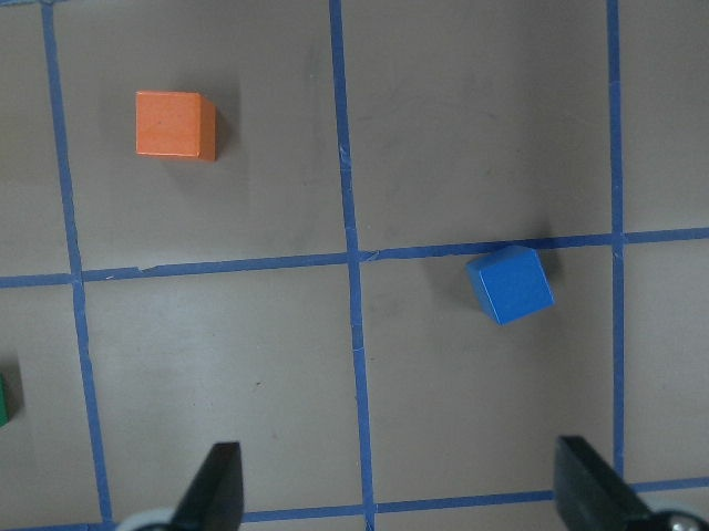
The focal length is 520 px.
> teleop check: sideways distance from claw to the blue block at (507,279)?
4.2 inches to the right
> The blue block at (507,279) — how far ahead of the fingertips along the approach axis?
about 10.0 inches
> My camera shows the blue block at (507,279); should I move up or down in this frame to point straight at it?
up
